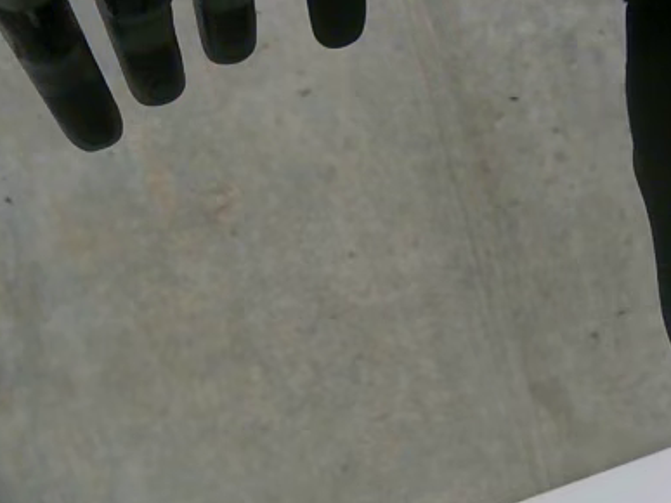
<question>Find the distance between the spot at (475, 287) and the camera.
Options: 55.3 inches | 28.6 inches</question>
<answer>28.6 inches</answer>
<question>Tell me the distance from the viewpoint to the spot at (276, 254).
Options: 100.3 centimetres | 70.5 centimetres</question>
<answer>70.5 centimetres</answer>
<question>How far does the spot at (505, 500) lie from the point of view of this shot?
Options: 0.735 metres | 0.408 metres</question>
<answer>0.735 metres</answer>
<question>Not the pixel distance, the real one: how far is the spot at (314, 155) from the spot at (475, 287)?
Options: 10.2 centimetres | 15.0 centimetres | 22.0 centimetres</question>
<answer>22.0 centimetres</answer>
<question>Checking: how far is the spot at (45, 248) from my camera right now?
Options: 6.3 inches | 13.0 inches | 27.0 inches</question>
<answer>27.0 inches</answer>
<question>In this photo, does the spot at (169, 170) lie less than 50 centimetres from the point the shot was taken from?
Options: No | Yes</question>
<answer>No</answer>
